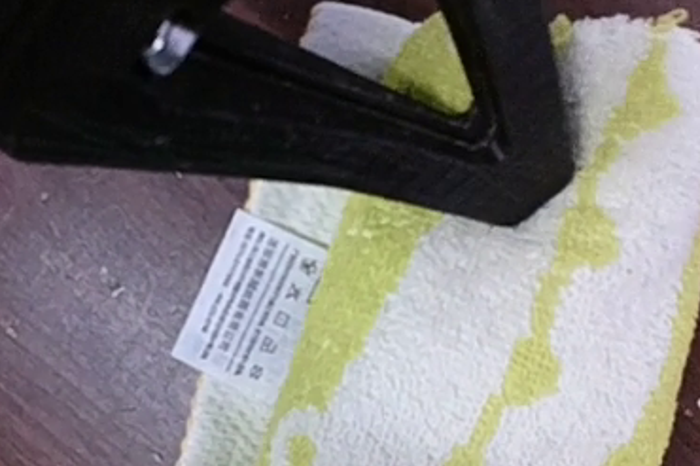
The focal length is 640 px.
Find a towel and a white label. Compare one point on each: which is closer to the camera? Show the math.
Towel: at (472, 415), depth ≈ 9.3 cm
White label: at (239, 336), depth ≈ 11.8 cm
Compare the depths: 9.3 < 11.8
Closer to the camera: towel
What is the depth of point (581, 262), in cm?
9.0
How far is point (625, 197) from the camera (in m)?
0.088
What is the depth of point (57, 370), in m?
0.153
